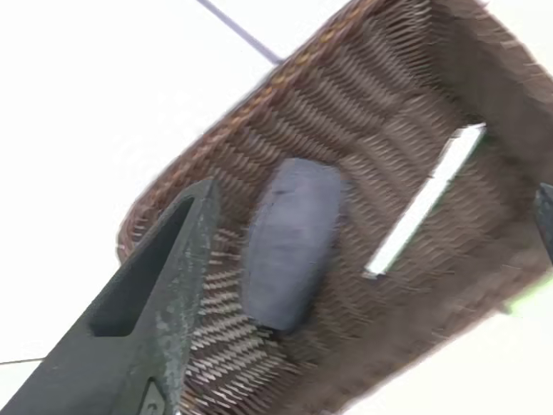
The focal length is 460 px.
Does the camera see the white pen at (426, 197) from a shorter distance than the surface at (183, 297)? no
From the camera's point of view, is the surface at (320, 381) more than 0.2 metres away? yes
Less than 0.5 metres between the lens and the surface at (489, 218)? yes
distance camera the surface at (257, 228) 0.344 metres
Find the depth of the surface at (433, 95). 0.340 metres
